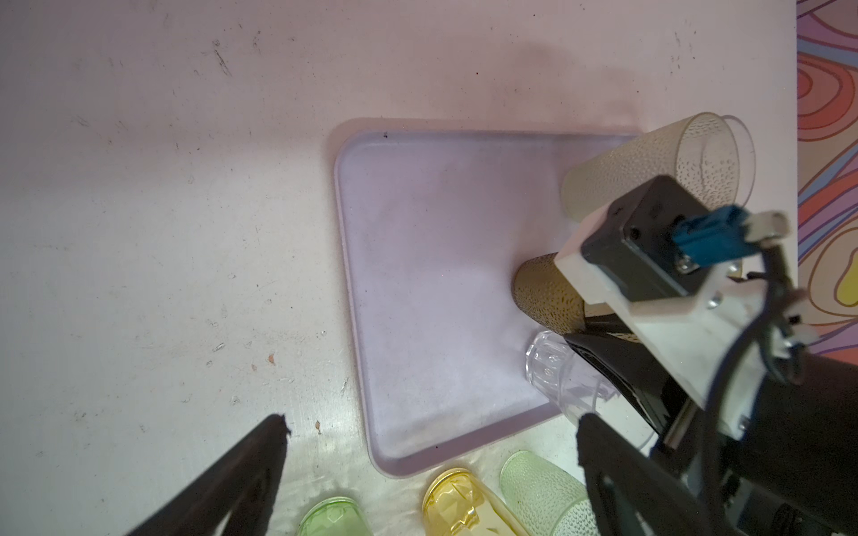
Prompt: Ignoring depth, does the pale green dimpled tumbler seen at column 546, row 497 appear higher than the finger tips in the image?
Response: No

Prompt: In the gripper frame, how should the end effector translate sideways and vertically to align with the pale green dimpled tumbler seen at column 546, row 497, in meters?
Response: Right by 0.102 meters and down by 0.202 meters

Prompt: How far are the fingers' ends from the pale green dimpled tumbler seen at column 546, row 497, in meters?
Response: 0.242 meters

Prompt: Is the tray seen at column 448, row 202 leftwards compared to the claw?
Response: No

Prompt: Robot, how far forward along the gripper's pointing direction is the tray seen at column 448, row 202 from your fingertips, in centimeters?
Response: 19.8 centimeters

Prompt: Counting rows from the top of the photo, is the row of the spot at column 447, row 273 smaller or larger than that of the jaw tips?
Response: Smaller

